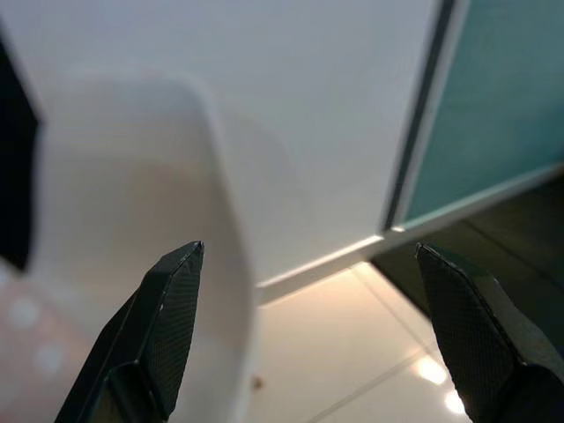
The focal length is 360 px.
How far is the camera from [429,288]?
4.07 inches

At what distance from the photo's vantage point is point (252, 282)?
0.519 meters

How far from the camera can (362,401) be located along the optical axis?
33.90 inches

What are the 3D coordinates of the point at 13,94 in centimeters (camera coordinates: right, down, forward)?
(-39.4, -16.5, 52.2)

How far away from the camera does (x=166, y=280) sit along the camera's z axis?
0.273ft

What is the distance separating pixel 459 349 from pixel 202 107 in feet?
1.585

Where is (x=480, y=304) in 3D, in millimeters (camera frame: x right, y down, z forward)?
(44, 21, 78)

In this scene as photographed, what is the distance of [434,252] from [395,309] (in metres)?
1.053

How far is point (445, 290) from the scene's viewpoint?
0.093 m

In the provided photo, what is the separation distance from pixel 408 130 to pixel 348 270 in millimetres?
489

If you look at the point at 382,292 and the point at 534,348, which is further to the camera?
the point at 382,292

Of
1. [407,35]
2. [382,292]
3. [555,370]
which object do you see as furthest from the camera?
[382,292]

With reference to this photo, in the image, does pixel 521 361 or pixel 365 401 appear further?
pixel 365 401

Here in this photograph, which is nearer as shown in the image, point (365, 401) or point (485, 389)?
point (485, 389)

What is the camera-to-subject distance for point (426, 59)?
35.59 inches

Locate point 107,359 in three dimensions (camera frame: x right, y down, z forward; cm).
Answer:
(-3.2, 2.8, 6.6)

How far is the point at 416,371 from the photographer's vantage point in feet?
3.022

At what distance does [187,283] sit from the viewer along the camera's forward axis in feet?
0.308

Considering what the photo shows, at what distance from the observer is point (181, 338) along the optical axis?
0.085 meters

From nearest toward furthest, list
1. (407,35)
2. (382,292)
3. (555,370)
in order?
(555,370)
(407,35)
(382,292)

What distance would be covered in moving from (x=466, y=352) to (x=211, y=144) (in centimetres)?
46.8
